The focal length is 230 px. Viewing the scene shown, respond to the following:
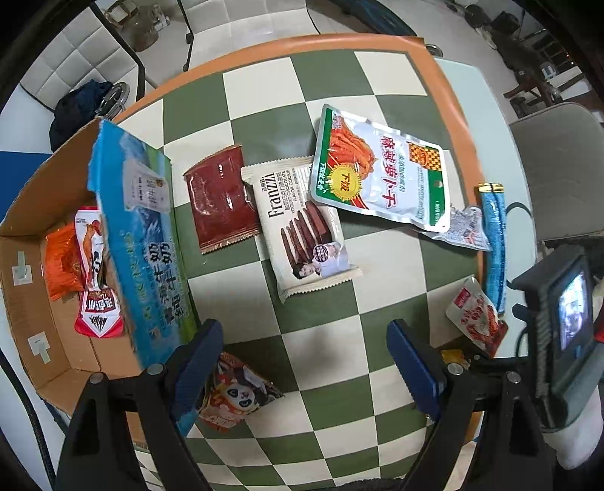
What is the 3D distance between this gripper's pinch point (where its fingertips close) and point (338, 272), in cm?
6.4

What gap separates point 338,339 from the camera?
0.218 m

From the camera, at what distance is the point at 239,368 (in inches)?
7.78

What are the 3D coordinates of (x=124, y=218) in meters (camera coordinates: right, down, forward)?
(-0.115, -0.025, 0.114)

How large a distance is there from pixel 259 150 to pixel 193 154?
69mm

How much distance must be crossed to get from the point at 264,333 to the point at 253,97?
0.239 metres

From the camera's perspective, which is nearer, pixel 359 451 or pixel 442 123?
pixel 442 123

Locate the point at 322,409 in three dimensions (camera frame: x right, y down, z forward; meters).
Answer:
(0.022, 0.175, 0.225)

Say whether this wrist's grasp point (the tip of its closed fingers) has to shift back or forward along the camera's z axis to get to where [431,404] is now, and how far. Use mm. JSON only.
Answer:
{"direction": "back", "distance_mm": 70}

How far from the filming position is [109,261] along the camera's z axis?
0.316 feet

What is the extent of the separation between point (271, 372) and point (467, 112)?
397 millimetres

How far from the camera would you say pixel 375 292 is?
21.5 centimetres

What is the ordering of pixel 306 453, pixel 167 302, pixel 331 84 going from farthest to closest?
pixel 306 453
pixel 331 84
pixel 167 302

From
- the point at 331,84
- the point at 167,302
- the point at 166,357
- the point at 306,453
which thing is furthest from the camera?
the point at 306,453

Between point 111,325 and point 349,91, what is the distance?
1.199 ft

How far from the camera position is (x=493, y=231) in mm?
201

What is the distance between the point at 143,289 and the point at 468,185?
32.4 cm

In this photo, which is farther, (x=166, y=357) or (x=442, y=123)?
(x=442, y=123)

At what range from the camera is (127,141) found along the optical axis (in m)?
0.117

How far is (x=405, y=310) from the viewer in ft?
0.715

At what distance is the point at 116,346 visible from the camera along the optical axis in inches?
7.98

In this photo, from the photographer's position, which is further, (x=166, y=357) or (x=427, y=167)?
(x=427, y=167)

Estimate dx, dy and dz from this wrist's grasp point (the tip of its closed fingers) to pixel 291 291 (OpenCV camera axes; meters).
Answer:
(-0.010, -0.007, 0.053)

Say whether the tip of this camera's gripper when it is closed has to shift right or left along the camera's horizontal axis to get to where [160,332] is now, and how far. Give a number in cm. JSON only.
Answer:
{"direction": "left", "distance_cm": 9.9}

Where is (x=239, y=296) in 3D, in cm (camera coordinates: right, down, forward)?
(-6.0, 3.7, 21.1)

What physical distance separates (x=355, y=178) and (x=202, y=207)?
13.9 centimetres

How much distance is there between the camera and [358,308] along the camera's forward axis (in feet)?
0.707
